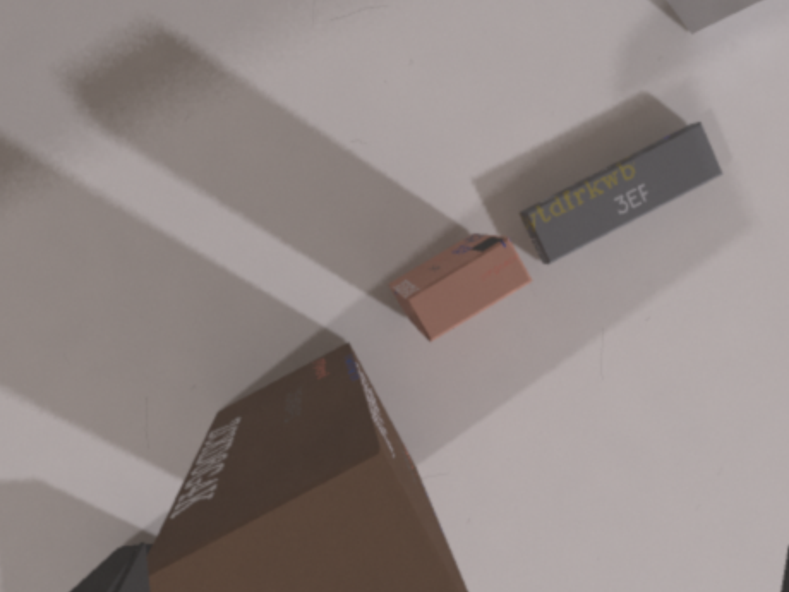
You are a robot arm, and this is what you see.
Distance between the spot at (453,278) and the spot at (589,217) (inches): 2.6 inches
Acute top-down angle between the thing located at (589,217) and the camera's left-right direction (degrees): 27°
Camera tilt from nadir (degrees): 8°
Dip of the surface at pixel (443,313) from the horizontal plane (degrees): 0°
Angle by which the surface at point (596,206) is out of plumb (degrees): 90°
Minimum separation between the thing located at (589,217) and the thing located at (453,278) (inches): 0.6 inches
